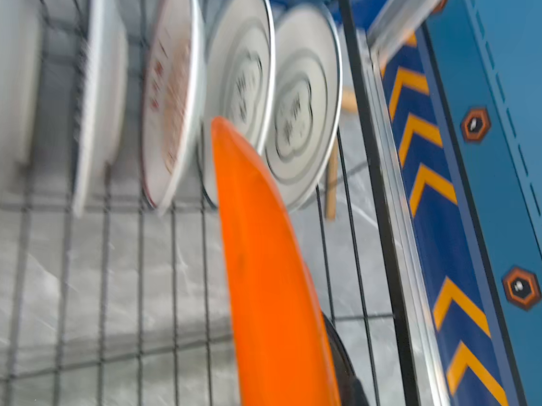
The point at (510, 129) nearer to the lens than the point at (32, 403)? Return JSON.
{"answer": false}

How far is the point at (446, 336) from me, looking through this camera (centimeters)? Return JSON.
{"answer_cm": 42.5}

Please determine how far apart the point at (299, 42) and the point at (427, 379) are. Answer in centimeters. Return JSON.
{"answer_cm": 39.0}

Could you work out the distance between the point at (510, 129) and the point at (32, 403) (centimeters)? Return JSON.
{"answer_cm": 51.0}

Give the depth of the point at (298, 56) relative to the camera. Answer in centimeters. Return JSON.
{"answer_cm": 30.4}

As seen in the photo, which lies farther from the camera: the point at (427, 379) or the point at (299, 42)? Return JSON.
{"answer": "point at (427, 379)"}

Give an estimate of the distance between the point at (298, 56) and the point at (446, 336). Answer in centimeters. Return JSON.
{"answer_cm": 40.2}

